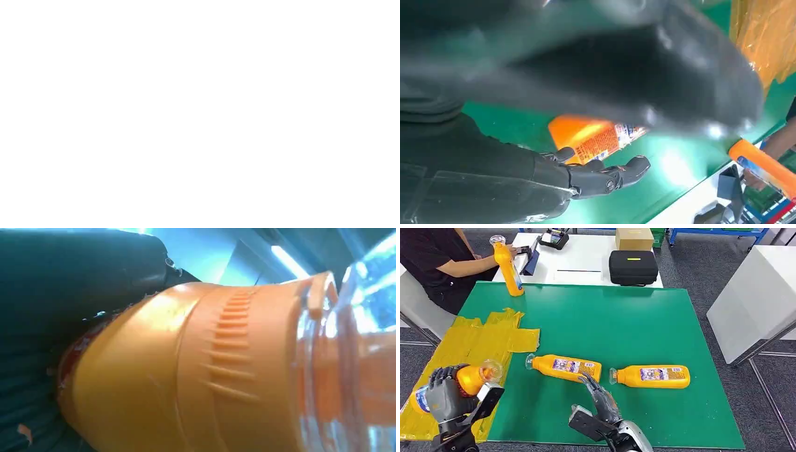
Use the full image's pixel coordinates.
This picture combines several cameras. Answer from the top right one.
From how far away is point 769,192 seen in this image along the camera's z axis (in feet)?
5.503

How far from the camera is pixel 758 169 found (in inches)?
22.47

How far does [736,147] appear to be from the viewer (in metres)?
0.613

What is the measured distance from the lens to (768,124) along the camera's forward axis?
64.4 centimetres

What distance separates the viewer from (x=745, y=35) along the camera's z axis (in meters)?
0.351

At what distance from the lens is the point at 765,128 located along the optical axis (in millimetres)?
644

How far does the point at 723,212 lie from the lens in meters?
0.862

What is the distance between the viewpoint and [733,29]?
0.348 meters
